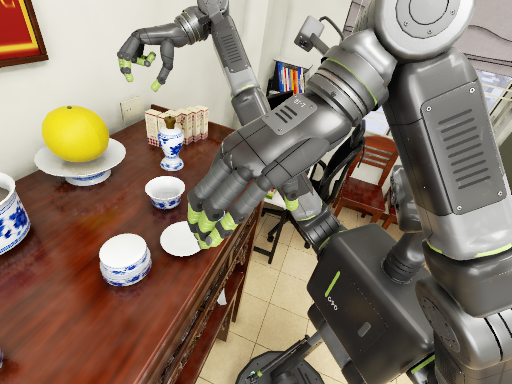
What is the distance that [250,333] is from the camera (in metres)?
1.728

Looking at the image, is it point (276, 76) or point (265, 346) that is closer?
point (265, 346)

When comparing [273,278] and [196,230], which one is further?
[273,278]

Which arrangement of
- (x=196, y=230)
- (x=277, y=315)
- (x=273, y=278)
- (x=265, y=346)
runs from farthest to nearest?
(x=273, y=278) → (x=277, y=315) → (x=265, y=346) → (x=196, y=230)

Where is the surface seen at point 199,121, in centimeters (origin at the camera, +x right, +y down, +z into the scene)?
(-22.0, -27.5, 101.6)

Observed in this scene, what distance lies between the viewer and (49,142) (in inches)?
25.77

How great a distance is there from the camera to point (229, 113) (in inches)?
83.20

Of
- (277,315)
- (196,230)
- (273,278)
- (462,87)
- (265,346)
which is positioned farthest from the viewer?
(273,278)

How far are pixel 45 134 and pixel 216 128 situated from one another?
0.587 m

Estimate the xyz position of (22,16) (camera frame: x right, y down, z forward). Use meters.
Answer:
(-0.561, -0.422, 0.627)

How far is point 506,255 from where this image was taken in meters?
0.218

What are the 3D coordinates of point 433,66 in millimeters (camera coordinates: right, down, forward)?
(132, -93, 193)

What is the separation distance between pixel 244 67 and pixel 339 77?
1.305ft

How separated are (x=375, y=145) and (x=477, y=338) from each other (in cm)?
243.4

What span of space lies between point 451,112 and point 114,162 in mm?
793

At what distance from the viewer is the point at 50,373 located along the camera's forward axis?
0.408 m

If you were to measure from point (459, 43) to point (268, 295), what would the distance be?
2326 millimetres

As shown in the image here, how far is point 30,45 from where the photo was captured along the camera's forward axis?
661 mm

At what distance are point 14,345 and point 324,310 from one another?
0.649 m

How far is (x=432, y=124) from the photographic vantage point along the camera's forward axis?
202mm

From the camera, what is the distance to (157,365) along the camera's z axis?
0.519m

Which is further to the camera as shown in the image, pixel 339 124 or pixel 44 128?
pixel 44 128

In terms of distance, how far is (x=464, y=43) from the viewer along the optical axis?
1.894m
